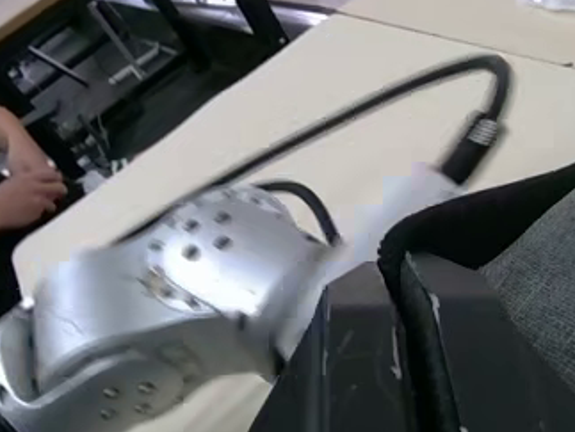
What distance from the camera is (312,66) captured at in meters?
0.64

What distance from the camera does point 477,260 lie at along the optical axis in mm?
111

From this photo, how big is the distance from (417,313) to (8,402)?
199mm

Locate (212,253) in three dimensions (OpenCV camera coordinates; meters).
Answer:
(-0.024, 0.012, 0.232)

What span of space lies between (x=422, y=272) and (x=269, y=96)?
1.877 ft

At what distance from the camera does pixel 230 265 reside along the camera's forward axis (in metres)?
0.23

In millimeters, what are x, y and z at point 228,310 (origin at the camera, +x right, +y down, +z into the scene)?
(-18, 30, 225)

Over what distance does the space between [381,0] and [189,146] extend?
0.23 meters

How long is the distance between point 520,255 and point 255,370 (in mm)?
142

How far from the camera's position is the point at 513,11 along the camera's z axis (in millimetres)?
527

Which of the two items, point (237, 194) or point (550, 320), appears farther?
point (237, 194)

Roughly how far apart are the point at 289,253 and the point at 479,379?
16.6 cm

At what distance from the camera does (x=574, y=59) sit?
443mm

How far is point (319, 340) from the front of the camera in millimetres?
71

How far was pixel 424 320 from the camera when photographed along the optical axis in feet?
0.24

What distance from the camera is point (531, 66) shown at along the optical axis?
0.46m

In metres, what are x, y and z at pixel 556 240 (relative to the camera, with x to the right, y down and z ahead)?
(0.043, 0.004, 0.109)

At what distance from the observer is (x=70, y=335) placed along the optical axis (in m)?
0.23

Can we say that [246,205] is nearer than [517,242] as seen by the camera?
No

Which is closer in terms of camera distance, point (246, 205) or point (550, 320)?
point (550, 320)

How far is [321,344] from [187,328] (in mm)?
167
